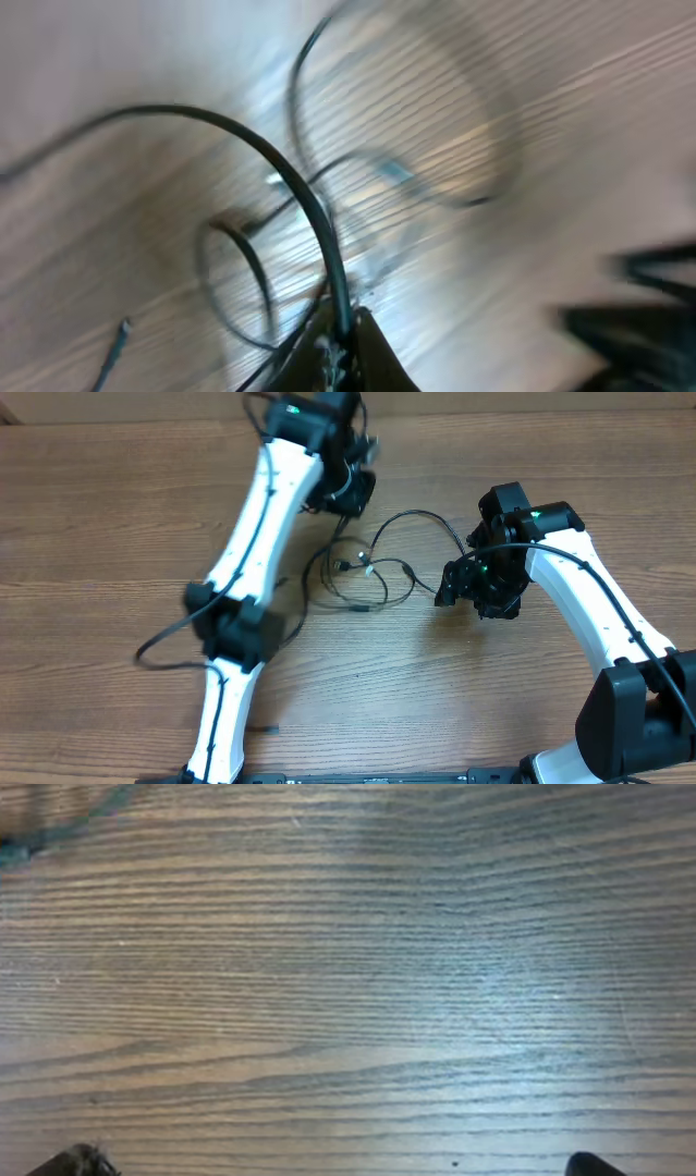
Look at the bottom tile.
shallower of the spot at (138, 974) and the spot at (625, 1080):
The spot at (625, 1080)
viewer distance to the spot at (459, 1134):
229 millimeters
distance to the spot at (490, 1165) minus distance to the spot at (208, 791):
52 millimeters
3D dist the spot at (490, 1165) to the spot at (212, 1077):
119 millimeters
the spot at (212, 1077) depth (from camera):
250 millimeters
depth reading for the spot at (85, 1092):
279 millimeters
